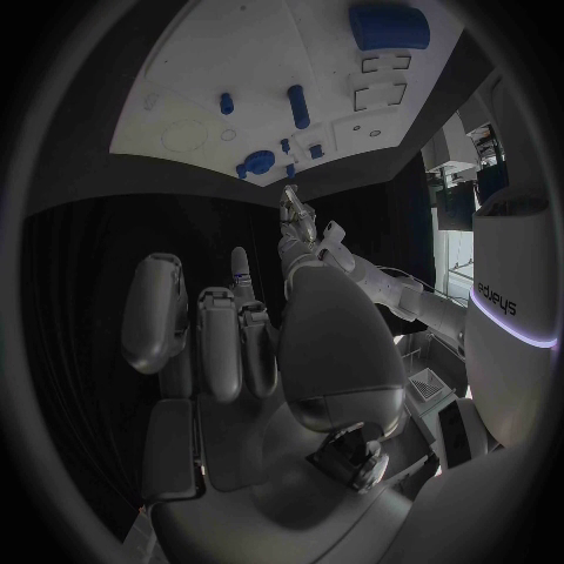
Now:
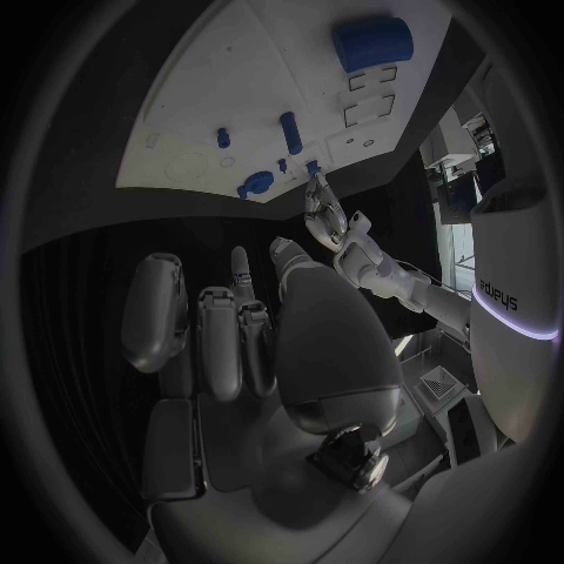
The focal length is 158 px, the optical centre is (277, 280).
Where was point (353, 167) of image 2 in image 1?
[356, 158]
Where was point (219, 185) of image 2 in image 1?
[217, 160]
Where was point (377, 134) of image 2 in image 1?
[385, 125]
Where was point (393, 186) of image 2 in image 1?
[393, 185]
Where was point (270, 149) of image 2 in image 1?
[274, 126]
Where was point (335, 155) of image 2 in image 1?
[340, 142]
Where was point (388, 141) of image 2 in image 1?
[394, 134]
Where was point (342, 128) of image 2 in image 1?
[350, 113]
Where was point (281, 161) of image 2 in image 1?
[284, 141]
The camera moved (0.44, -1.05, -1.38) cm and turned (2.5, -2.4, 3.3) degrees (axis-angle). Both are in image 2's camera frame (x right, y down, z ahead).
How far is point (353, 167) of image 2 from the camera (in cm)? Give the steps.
Match in image 1: (356, 158)
Lens distortion: too large to triangulate
Depth ≈ 36.4 cm
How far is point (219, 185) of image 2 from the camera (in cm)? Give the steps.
Match in image 1: (217, 160)
Lens distortion: too large to triangulate
Depth ≈ 26.8 cm
